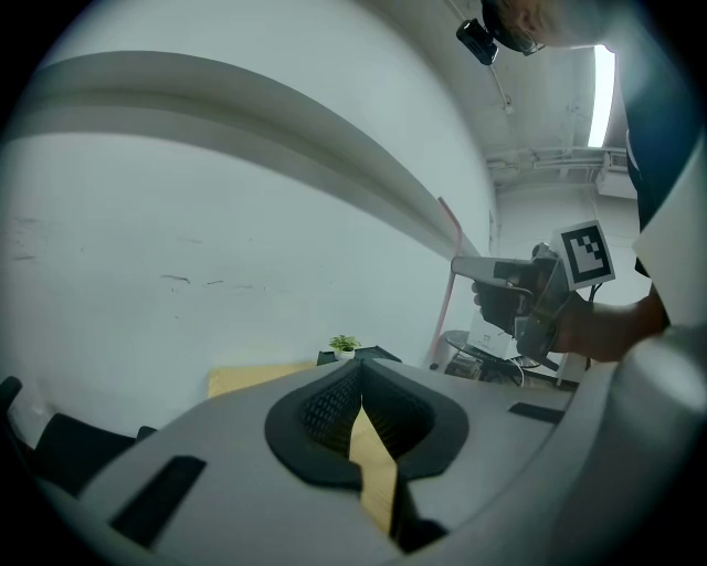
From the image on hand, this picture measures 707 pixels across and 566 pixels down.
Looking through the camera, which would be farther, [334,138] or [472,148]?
[472,148]

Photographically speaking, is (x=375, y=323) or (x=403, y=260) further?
(x=403, y=260)

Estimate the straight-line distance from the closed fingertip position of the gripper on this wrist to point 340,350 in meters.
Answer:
0.378

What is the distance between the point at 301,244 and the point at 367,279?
306 millimetres

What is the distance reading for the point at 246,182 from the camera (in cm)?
36.3

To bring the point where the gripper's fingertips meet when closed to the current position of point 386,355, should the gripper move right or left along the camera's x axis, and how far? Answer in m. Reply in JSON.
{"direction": "right", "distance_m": 0.100}

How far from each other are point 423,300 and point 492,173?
2.733 m

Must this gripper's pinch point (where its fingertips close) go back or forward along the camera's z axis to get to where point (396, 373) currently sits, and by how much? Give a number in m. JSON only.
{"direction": "back", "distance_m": 0.024}

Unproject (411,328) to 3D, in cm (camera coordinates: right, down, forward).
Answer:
(33.9, 29.0, 96.9)

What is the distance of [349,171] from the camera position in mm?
563

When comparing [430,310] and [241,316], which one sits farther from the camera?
[430,310]

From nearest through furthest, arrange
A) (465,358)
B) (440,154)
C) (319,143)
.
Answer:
(319,143) → (440,154) → (465,358)

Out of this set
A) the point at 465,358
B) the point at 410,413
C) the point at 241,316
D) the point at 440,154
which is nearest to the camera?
the point at 410,413

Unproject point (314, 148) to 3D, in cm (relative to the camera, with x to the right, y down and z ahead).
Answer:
(-13.8, -44.4, 46.2)

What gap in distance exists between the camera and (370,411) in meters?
0.093

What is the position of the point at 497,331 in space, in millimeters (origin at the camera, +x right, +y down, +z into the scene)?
(827, 290, 780)

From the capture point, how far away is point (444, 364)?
61.11 inches

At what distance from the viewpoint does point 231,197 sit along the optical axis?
13.62 inches

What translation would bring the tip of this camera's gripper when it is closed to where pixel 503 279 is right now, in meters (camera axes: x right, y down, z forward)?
(0.149, -0.056, 0.034)

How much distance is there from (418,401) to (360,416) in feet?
1.271

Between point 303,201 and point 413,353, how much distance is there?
3.543 ft

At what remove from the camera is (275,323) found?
466 mm

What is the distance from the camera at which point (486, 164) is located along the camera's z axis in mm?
1759

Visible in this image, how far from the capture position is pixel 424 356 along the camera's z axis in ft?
3.846

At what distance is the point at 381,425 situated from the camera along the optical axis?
3.28 inches

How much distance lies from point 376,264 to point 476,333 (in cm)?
83.5

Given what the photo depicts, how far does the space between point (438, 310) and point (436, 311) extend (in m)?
0.015
